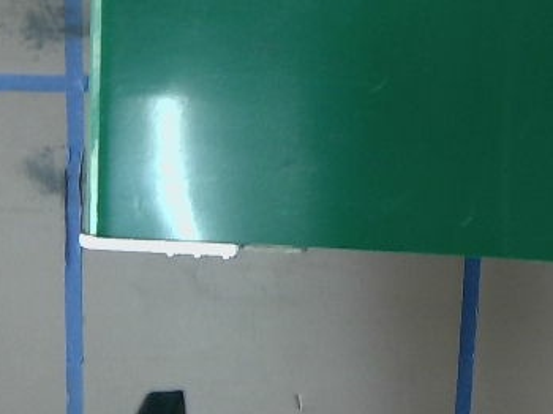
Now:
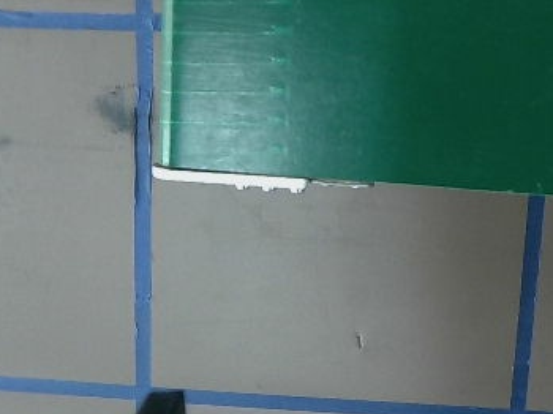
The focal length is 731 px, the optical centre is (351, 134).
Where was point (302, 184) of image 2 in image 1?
[234, 250]
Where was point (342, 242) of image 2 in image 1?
[278, 302]
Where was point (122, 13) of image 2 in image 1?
[52, 74]
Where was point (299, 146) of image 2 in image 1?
[231, 212]
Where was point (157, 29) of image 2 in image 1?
[87, 90]
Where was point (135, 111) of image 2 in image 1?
[65, 172]
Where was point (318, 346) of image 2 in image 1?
[256, 409]
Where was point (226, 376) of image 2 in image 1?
out of view
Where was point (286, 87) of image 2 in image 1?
[216, 154]
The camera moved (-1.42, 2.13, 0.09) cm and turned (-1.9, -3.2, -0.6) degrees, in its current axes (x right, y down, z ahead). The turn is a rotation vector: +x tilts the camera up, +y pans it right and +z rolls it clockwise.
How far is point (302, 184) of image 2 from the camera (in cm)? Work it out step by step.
Match in image 1: (234, 250)
Lens distortion: small
Without the rotation = (234, 250) rotated by (1.9, 3.2, 0.6) degrees = (275, 224)
Shift in y = 224 - 184 = 40 px
Pixels from centre = 224 - 134 = 90 px
Depth = (focal length * move down - pixels from centre * move ahead) / shift = (731 * 2.13 - 90 * 0.09) / 40 = (1557.03 - 8.1) / 40 = 1548.93 / 40 = 38.7 cm
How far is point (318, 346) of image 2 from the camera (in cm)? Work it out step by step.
Match in image 1: (256, 409)
Lens distortion: small
Without the rotation = (256, 409) rotated by (1.9, 3.2, 0.6) degrees = (295, 379)
Shift in y = 379 - 346 = 33 px
Pixels from centre = 379 - 134 = 245 px
Depth = (focal length * move down - pixels from centre * move ahead) / shift = (731 * 2.13 - 245 * 0.09) / 33 = (1557.03 - 22.05) / 33 = 1534.98 / 33 = 46.5 cm
